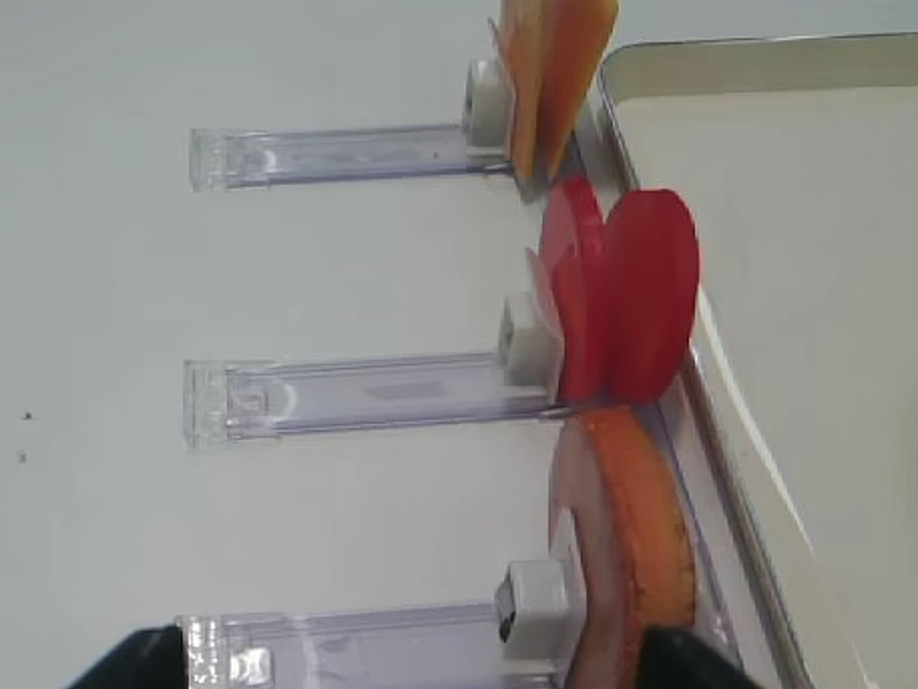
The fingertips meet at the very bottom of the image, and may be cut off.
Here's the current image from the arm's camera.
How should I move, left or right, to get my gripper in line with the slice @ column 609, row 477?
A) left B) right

B

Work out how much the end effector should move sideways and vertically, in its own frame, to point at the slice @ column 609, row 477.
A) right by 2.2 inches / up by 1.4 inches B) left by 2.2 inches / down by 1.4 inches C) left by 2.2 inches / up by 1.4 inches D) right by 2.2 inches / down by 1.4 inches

D

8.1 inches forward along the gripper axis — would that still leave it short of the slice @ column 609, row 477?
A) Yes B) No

B

